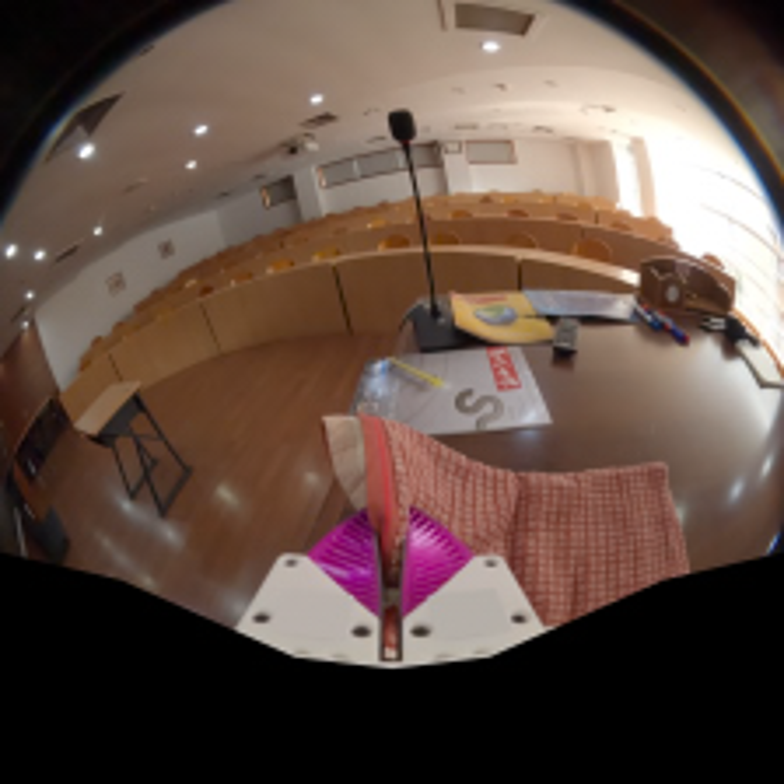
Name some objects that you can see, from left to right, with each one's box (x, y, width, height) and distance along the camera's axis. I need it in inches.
wooden chair: [378, 234, 32, 18], 122.5 in
black remote: [553, 318, 28, 36], 19.5 in
wooden chair: [570, 238, 42, 24], 81.1 in

